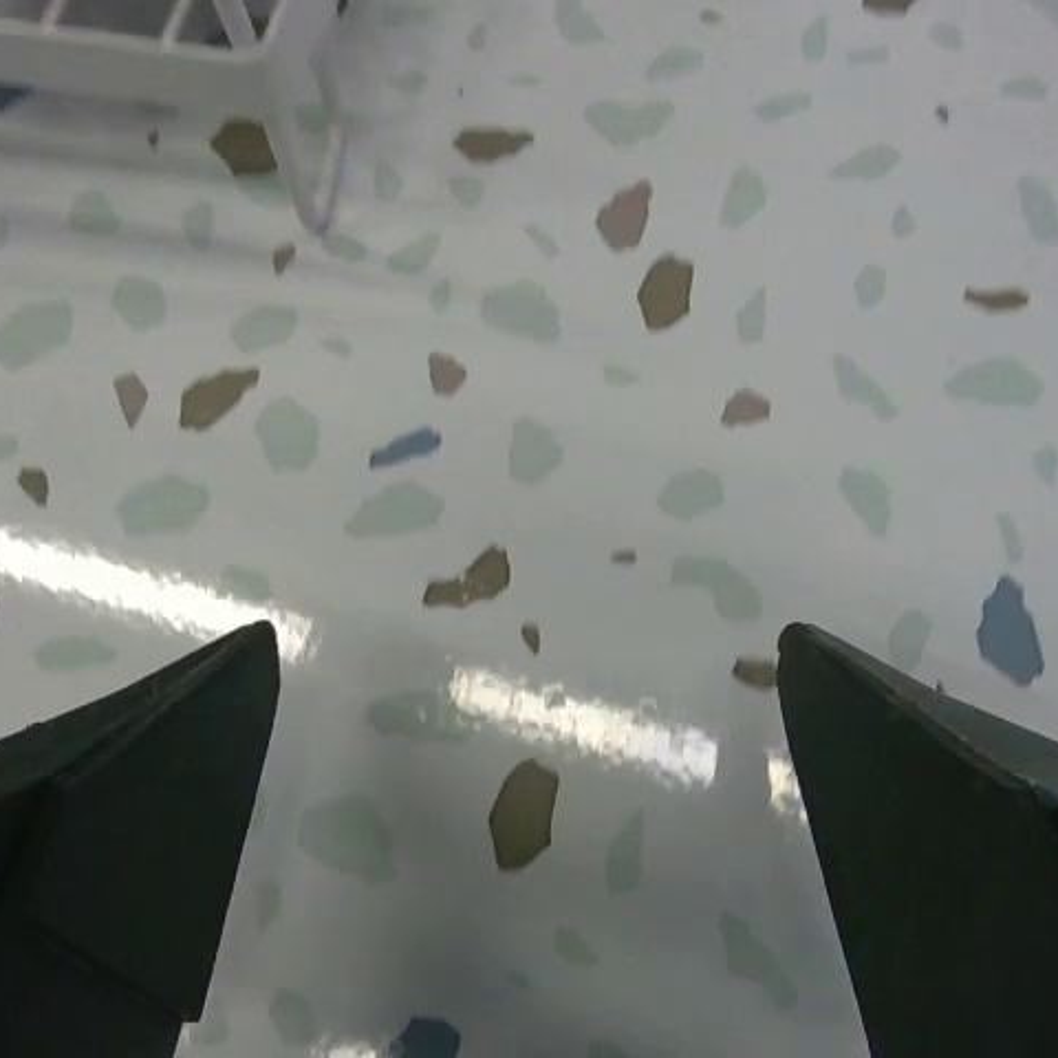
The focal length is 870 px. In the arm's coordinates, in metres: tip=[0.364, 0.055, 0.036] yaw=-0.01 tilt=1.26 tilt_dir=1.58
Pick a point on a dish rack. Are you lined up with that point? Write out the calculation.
Dish rack: pixel (106, 49)
Going straight down, the gripper lands at: (532, 679)
Offset right in the image ≈ -0.076 m
Offset up in the image ≈ 0.103 m
Image right, in the arm's axes = (cos(yaw), sin(yaw)) = (cos(-0.01), sin(-0.01)) = (1.000, -0.010)
Image up, in the arm's axes = (-sin(yaw), cos(yaw)) = (0.010, 1.000)
Move = offset right × image right + offset up × image up = -0.076 × (1.000, -0.010) + 0.103 × (0.010, 1.000) = (-0.075, 0.104) m
Goal = tip + move = (0.364, 0.055) + (-0.075, 0.104) = (0.289, 0.159) m
Distance to move = √((-0.075)² + 0.104²) = 0.128 m
Lined up (within 0.02 m)? 0.128 ≥ 0.02, so no
